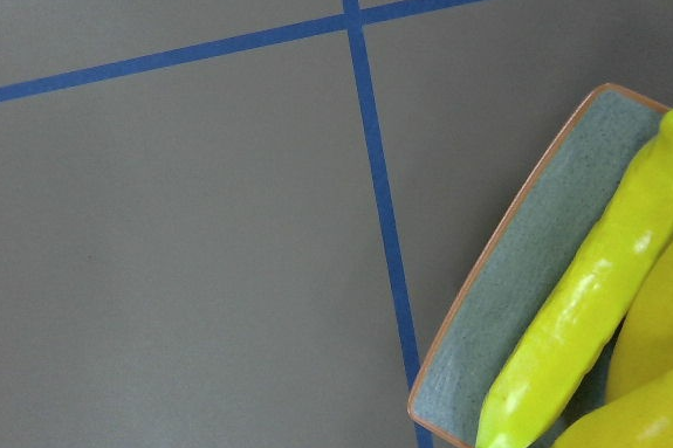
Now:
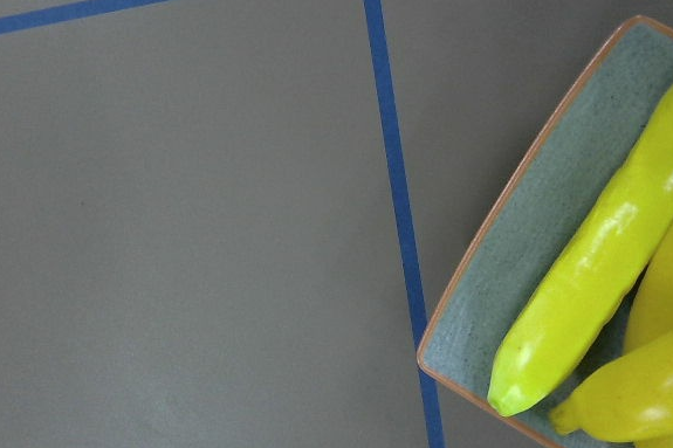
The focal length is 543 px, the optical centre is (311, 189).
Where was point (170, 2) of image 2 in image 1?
[171, 67]
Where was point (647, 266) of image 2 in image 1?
[624, 318]
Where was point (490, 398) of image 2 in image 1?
[478, 446]
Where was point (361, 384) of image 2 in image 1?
[358, 428]
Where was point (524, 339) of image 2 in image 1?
[509, 390]
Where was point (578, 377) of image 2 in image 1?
[565, 421]
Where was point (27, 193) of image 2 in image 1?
[38, 247]
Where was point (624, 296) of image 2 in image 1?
[603, 346]
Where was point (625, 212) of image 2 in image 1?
[602, 267]
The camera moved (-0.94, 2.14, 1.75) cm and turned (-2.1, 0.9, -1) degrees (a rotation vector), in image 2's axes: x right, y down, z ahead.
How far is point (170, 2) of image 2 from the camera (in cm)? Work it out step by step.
Same point in image 1: (171, 67)
Lens distortion: small
With the camera's turn undone = (171, 67) rotated by (2.1, -0.9, 1) degrees = (163, 43)
Disparity in y = 43 - 2 = 41 px
Pixels from centre = 43 - 189 = -146 px
Depth = (focal length * move down - pixels from centre * move ahead) / disparity = (543 * 2.14 - (-146) * 1.75) / 41 = (1162.02 - (-255.5)) / 41 = 1417.52 / 41 = 34.6 cm
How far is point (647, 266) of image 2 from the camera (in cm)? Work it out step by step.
Same point in image 1: (624, 318)
Lens distortion: small
With the camera's turn undone = (624, 318) rotated by (2.1, -0.9, 1) degrees = (608, 301)
Disparity in x = 608 - 647 = -39 px
Pixels from centre = 608 - 311 = 297 px
Depth = (focal length * move right - pixels from centre * move ahead) / disparity = (543 * (-0.94) - 297 * 1.75) / (-39) = (-510.42 - 519.75) / (-39) = -1030.17 / (-39) = 26.4 cm
